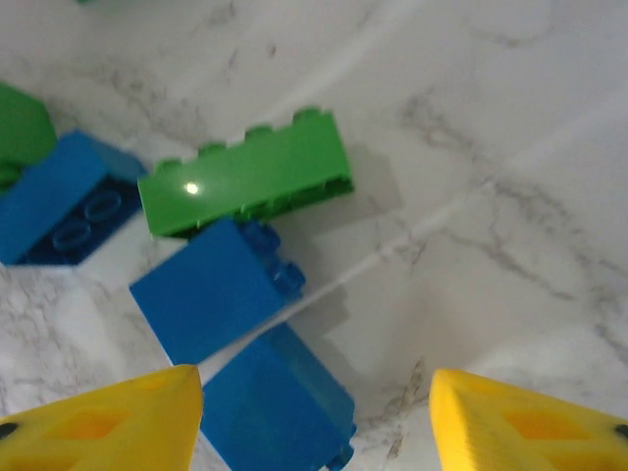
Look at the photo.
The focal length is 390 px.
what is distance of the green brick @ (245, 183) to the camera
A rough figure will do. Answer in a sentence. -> I'd estimate 11 cm.
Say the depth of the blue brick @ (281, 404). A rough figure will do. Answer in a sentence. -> The camera is 11 cm from the blue brick @ (281, 404).
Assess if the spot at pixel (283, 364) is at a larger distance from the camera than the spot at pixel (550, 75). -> no
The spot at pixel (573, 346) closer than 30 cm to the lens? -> yes
